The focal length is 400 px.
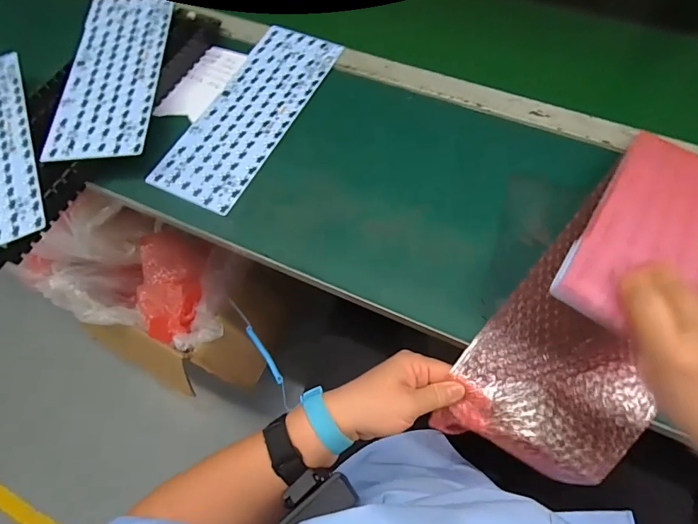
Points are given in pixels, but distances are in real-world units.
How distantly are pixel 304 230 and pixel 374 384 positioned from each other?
7.89 inches

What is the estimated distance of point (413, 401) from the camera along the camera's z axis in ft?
1.19

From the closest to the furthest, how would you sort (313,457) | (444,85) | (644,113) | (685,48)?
(313,457), (444,85), (685,48), (644,113)

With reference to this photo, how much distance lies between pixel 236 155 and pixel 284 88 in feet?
0.41

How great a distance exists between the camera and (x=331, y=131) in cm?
52.6

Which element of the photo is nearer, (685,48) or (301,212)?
(301,212)

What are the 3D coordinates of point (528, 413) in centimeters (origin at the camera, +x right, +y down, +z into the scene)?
(16.2, 13.7, 36.3)

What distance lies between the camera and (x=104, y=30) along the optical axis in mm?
575

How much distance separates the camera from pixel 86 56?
1.810 ft

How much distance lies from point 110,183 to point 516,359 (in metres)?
0.50

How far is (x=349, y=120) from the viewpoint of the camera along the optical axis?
1.742 feet

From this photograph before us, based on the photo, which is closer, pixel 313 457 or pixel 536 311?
pixel 313 457

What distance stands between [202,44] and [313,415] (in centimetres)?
53.3

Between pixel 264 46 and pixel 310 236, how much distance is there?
321mm

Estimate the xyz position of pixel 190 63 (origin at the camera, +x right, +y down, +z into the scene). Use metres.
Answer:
(-0.226, -0.283, 0.570)

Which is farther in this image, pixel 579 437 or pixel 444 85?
pixel 444 85

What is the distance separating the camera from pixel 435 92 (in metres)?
0.53

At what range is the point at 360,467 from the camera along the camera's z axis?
0.45 m

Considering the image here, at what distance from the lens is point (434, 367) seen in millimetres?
377

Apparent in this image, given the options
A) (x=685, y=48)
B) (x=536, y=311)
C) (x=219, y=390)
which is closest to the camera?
(x=536, y=311)

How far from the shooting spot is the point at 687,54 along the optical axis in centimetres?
64.1

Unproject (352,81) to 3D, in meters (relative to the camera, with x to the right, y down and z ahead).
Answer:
(0.005, -0.249, 0.551)

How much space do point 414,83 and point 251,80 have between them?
22.7 centimetres
